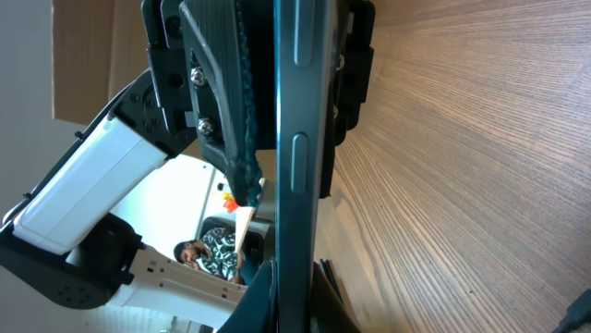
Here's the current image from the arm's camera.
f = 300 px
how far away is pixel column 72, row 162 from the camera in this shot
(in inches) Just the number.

9.5

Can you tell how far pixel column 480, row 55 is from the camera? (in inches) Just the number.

14.4

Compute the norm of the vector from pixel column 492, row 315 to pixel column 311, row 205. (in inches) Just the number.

12.0

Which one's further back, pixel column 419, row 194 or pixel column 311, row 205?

pixel column 419, row 194

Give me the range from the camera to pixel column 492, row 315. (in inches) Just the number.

10.8

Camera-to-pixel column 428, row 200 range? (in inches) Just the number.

15.2

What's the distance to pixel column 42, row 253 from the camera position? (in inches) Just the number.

11.3

